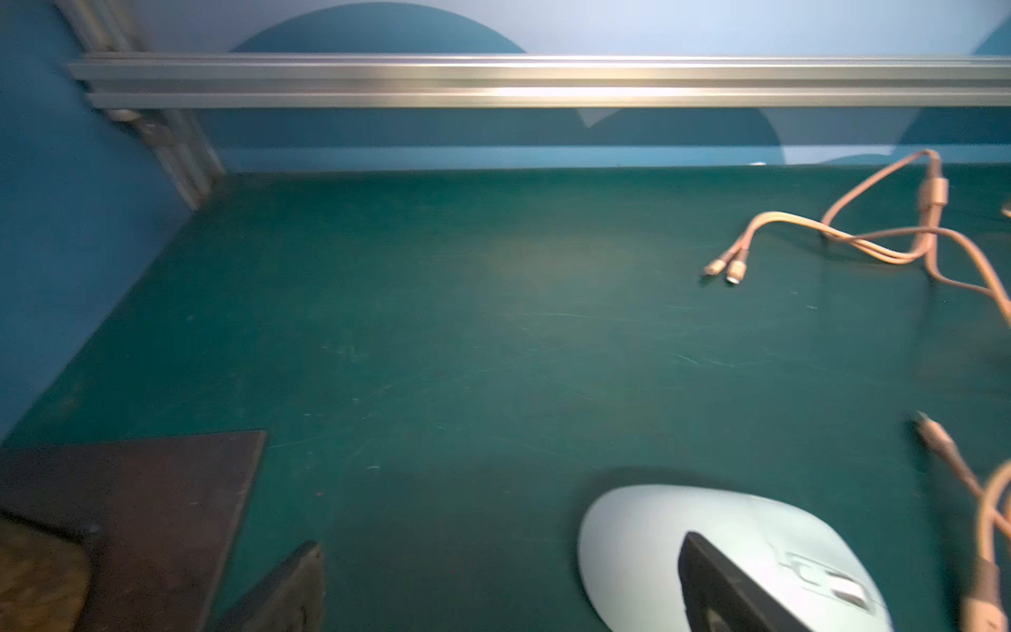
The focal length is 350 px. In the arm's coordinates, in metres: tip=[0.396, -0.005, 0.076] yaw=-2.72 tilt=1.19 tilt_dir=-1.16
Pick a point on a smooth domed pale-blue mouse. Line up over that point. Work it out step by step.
Smooth domed pale-blue mouse: at (640, 541)
Where the gripper would land: (495, 589)
Gap right in the image ≈ 0.056 m
Gap up in the image ≈ 0.011 m
Image right, in the arm's axes = (cos(yaw), sin(yaw)) = (cos(-2.72), sin(-2.72)) = (-0.912, -0.409)
Image up, in the arm's axes = (-sin(yaw), cos(yaw)) = (0.409, -0.912)
Move = gap right · image right + gap up · image up = 0.056 · (-0.912, -0.409) + 0.011 · (0.409, -0.912) = (-0.047, -0.033) m
Target = tip + move = (0.396, -0.005) + (-0.047, -0.033) = (0.349, -0.038) m
Length of the move = √((-0.047)² + (-0.033)²) = 0.057 m
Already lined up (within 0.02 m)? 0.057 ≥ 0.02, so no
